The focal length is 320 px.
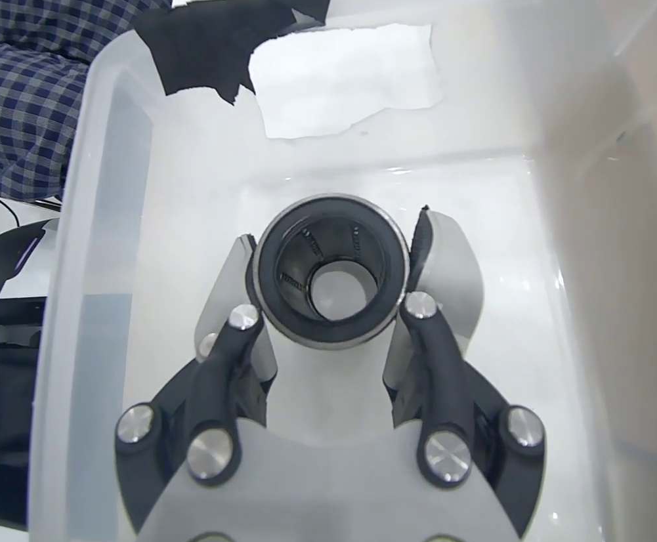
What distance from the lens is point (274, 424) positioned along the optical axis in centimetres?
16.5

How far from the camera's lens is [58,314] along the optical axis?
82 mm

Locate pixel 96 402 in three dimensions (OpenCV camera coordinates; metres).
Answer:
(-0.064, 0.036, 0.089)

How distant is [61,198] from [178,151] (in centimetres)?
37.6

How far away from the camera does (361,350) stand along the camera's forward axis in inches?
6.45

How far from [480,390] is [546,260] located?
0.365ft

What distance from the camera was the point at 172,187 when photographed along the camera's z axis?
144mm

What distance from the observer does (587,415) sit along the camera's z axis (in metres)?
0.140

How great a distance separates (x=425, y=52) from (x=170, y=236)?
130 millimetres

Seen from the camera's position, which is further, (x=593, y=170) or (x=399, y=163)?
(x=399, y=163)

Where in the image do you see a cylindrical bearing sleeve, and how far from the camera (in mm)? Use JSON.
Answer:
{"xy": [327, 328], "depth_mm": 102}

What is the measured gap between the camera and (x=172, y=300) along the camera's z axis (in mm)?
144

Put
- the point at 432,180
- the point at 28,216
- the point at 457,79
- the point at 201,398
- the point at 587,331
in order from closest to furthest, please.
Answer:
1. the point at 201,398
2. the point at 457,79
3. the point at 587,331
4. the point at 432,180
5. the point at 28,216

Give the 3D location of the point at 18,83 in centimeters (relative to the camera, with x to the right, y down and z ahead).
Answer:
(-33.5, -19.9, 30.6)

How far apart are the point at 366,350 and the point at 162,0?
53.2 cm

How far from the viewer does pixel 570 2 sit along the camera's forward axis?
0.081 m

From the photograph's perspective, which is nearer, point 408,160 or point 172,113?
point 172,113

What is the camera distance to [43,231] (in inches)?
19.65
